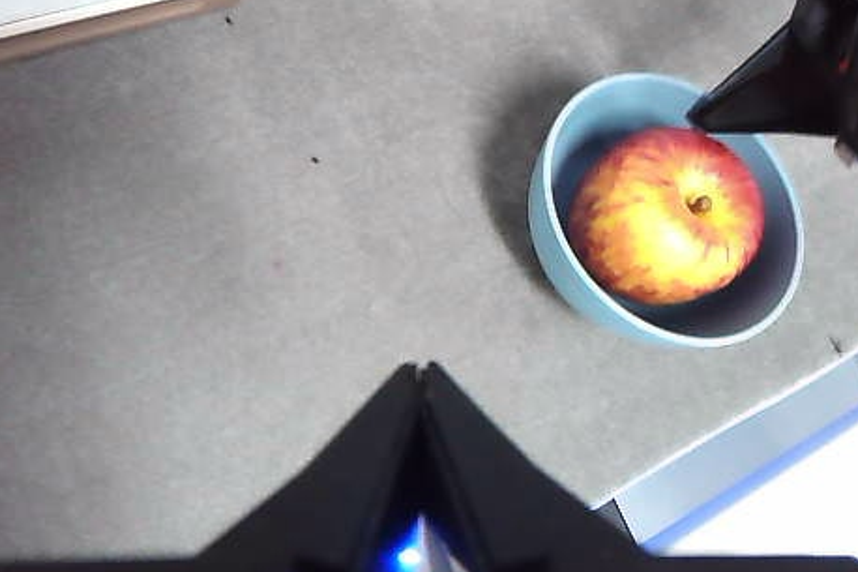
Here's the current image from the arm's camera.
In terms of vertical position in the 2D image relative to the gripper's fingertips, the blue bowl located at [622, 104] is further up.
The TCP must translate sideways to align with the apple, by 3.7 in to the right.
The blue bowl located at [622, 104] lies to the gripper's right.
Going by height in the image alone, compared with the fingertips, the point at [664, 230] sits higher.
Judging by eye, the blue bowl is 14.4 in from the camera.
